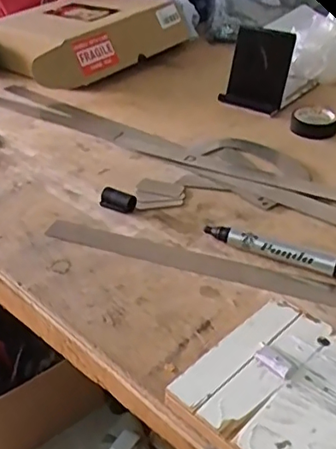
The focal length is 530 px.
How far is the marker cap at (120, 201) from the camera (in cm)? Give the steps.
Endpoints: (100, 195), (135, 207)
True size ≈ 3.8 cm
Size in pixels = sqrt((135 - 100)^2 + (207 - 195)^2) = 37 px
Depth = focal length * true size / size in pixels = 530 * 3.8 / 37 = 54.4 cm
